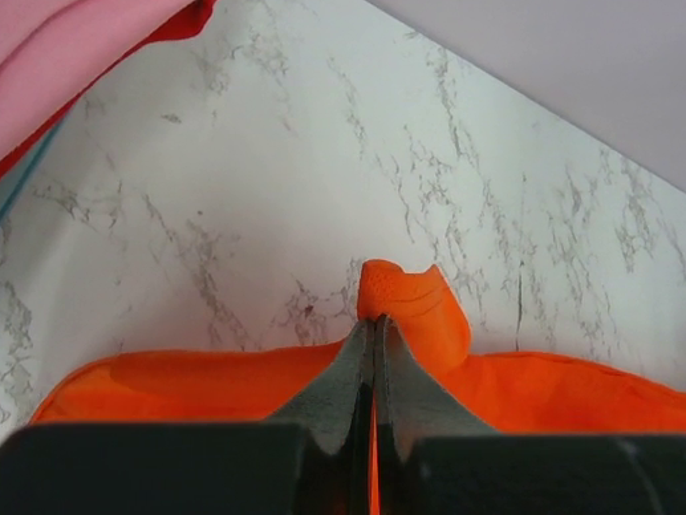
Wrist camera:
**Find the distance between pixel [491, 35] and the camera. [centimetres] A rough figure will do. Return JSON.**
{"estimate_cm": 44}

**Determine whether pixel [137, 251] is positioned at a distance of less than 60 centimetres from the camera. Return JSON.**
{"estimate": true}

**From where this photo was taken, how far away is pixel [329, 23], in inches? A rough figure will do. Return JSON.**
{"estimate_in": 16}

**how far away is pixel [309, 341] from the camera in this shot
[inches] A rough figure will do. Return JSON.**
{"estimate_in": 13}

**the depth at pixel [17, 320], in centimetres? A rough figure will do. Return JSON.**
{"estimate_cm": 27}

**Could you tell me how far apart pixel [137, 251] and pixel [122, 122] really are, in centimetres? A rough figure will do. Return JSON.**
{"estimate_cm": 8}

